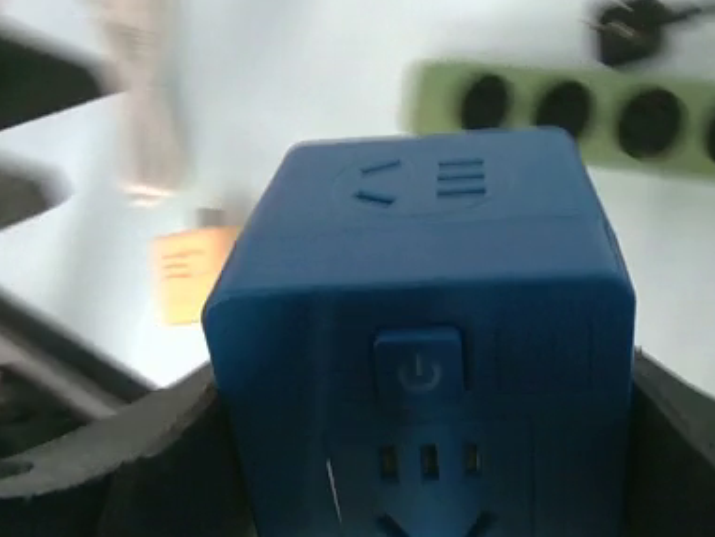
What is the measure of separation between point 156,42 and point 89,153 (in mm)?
106

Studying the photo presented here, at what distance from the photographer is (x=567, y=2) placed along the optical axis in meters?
0.382

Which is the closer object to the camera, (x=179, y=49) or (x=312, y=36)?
(x=312, y=36)

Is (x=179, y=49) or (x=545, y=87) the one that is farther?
(x=179, y=49)

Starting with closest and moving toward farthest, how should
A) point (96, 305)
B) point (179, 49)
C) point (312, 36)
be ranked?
point (312, 36)
point (179, 49)
point (96, 305)

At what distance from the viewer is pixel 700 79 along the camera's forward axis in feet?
1.071

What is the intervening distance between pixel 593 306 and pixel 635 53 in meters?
0.303

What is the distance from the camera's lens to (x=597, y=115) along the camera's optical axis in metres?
0.352

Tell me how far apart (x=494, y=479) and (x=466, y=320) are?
2.8 centimetres

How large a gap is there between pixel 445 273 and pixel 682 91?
0.283 metres

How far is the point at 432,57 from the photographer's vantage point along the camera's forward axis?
0.427 metres

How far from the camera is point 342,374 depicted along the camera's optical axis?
10.7 centimetres

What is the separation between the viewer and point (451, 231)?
11.1 centimetres

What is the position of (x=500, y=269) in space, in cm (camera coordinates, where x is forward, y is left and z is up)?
(10.0, -2.0, 0.0)

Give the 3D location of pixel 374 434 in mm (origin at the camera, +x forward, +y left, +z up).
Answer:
(110, -3, -25)

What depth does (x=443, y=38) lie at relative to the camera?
42.2 cm

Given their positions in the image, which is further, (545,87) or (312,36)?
(312,36)

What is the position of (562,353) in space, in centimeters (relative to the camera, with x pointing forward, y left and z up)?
(10.2, -2.9, -1.2)

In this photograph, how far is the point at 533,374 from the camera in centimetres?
10.3

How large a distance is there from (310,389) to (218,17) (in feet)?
1.485

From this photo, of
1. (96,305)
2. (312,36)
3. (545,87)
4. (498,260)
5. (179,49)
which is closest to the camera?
(498,260)

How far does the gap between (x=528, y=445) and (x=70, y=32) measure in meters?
0.579

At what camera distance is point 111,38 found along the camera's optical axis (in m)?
0.563
